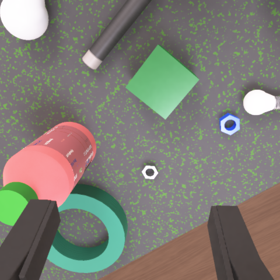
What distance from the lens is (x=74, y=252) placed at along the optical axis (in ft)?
1.191

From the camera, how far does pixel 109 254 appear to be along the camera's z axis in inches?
13.58

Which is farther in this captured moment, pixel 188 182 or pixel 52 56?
pixel 188 182

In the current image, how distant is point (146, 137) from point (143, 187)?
65mm

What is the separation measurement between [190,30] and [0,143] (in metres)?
0.252

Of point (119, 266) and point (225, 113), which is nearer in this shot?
point (225, 113)

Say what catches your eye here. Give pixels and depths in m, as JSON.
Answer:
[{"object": "cube", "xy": [162, 81], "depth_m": 0.247}, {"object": "bottle", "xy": [44, 170], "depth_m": 0.225}, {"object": "marker", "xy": [114, 32], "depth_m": 0.266}, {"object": "bulb", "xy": [263, 102], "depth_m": 0.265}, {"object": "nut", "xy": [148, 174], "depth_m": 0.326}]

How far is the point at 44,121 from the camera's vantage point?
322mm

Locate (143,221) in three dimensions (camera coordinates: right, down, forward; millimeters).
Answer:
(5, 104, 352)

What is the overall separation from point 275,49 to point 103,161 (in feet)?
0.727

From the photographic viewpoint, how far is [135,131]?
1.031 feet

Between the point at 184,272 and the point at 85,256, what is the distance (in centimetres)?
111.0

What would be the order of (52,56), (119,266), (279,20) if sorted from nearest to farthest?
(279,20) < (52,56) < (119,266)

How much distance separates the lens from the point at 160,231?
0.355 m

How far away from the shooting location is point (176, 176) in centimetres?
32.8

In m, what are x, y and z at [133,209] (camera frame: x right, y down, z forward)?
(-0.008, 0.087, 0.348)

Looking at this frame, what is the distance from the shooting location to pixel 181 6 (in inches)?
10.55

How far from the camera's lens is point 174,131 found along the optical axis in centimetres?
31.0
